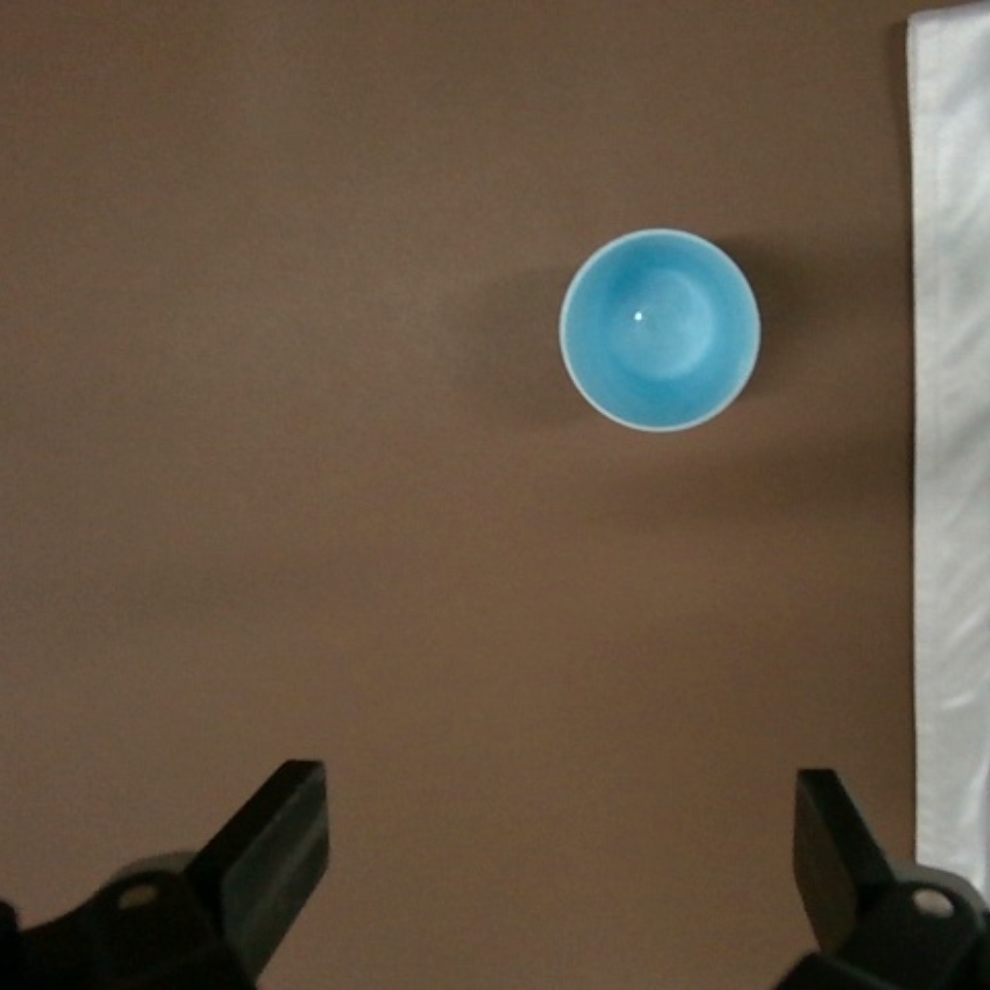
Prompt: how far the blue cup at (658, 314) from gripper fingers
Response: 264 mm

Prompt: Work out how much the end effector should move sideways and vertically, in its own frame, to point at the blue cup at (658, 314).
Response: right by 32 mm and up by 132 mm

